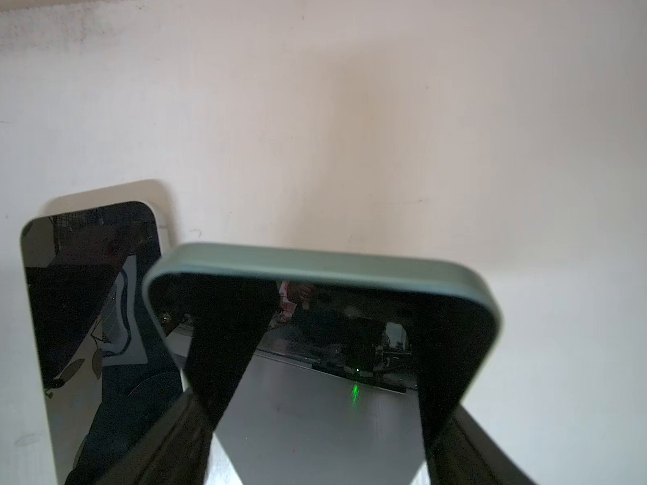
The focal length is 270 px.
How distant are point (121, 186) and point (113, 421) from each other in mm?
112

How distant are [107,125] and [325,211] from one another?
125mm

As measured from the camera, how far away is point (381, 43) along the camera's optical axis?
14.5cm

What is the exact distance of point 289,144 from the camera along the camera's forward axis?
143 millimetres

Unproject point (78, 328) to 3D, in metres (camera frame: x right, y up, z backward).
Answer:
(-0.123, -0.040, -0.135)

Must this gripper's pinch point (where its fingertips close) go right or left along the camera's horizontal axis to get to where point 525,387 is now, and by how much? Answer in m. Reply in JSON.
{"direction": "right", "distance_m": 0.109}

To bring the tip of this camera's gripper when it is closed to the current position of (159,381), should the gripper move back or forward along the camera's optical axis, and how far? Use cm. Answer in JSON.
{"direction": "forward", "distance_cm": 4.0}

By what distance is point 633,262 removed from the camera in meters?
0.15

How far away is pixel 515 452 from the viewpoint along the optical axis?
0.15m

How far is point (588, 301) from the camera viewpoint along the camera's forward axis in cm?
14.8

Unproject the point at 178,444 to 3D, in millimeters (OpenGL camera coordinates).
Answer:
(-39, -50, -73)

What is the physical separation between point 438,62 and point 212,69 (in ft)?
0.40

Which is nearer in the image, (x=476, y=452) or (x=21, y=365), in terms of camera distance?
(x=476, y=452)

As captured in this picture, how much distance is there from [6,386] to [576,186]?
319mm

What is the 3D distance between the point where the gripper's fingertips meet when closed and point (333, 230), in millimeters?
73

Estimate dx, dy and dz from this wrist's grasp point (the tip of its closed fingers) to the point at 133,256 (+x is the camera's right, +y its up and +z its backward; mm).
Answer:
(-92, 42, -38)

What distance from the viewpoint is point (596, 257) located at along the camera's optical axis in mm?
148

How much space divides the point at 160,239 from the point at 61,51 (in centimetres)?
11.3

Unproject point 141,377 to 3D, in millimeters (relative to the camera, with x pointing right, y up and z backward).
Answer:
(-91, -63, -136)

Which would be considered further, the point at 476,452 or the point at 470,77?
the point at 470,77

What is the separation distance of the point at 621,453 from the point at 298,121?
0.777 feet

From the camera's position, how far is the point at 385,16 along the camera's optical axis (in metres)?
0.14

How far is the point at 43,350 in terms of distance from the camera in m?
0.14

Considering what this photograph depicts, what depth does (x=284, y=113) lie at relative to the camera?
0.470ft

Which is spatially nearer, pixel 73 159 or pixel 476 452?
pixel 476 452
